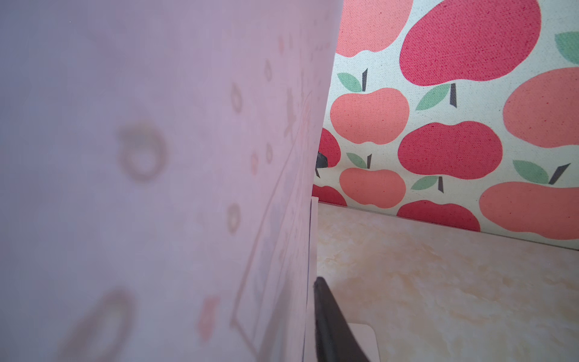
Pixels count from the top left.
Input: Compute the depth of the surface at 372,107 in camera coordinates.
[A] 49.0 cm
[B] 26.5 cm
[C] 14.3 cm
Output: A
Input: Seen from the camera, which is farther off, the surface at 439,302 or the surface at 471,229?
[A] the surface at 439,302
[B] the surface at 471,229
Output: B
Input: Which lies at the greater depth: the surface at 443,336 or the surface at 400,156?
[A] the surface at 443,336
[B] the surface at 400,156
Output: B
